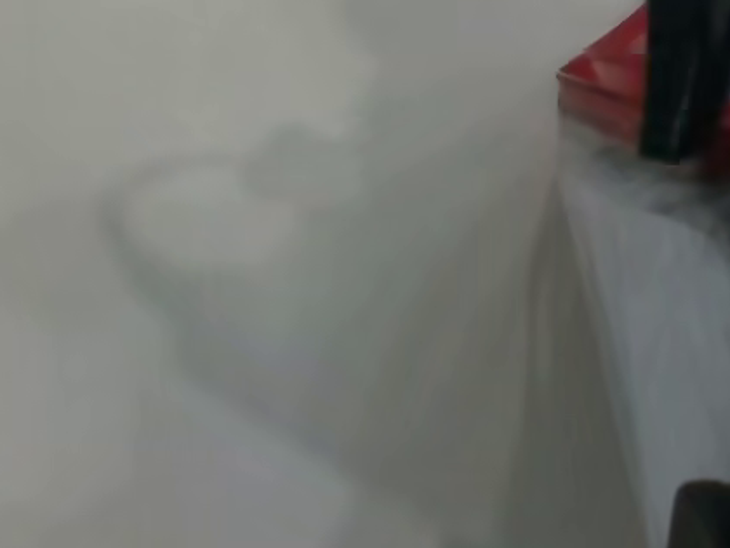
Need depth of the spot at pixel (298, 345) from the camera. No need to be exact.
27 centimeters.

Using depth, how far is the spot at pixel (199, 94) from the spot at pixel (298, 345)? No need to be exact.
9 centimeters.

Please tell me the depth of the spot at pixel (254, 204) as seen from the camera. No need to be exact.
30 centimeters.

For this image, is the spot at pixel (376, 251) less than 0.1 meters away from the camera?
No.

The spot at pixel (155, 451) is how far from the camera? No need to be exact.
25 centimeters.

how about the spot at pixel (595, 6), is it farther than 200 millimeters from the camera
Yes.

